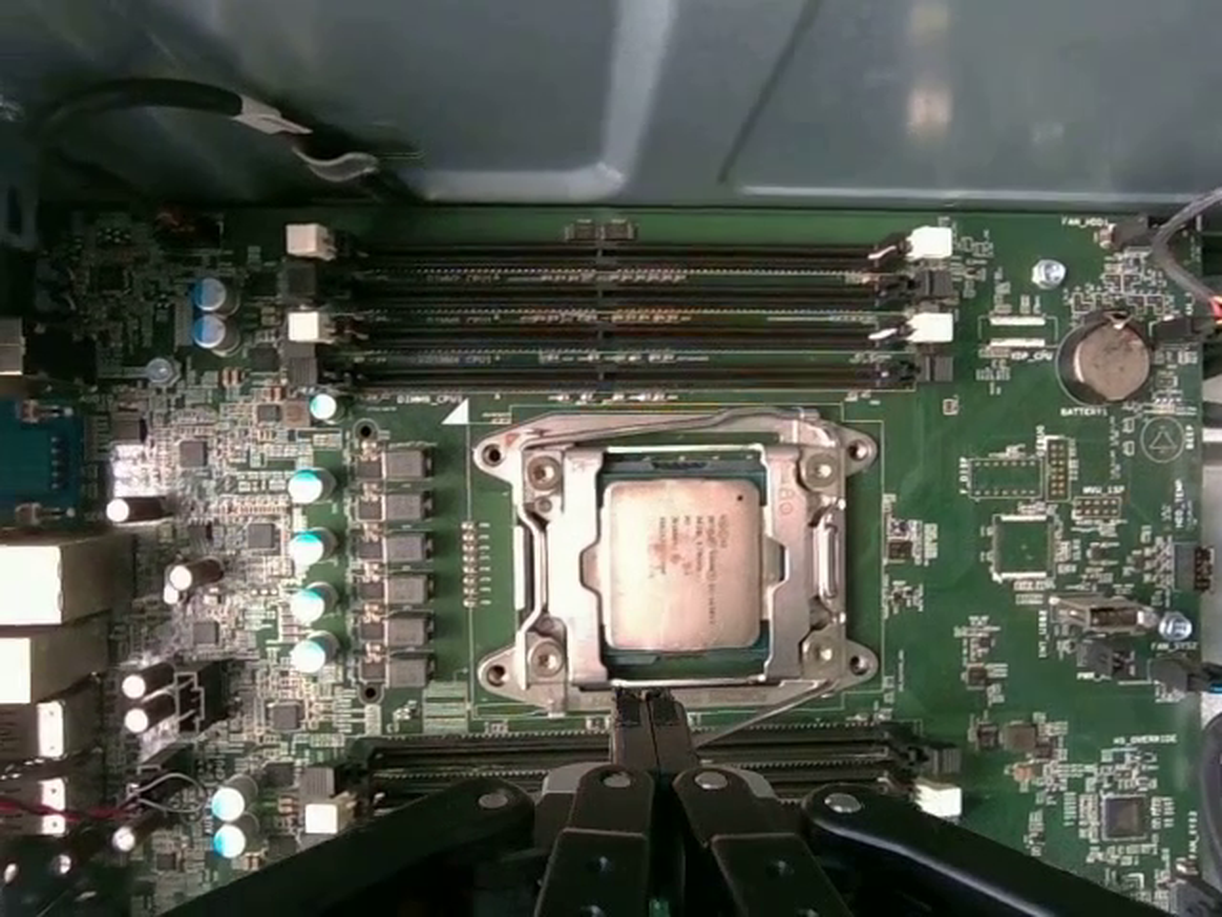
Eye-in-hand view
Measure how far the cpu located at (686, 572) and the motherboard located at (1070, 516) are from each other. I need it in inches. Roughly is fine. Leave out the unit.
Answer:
4
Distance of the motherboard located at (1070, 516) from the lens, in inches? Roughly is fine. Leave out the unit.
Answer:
8
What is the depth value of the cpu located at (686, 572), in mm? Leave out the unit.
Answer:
190
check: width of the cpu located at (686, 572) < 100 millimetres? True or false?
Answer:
true
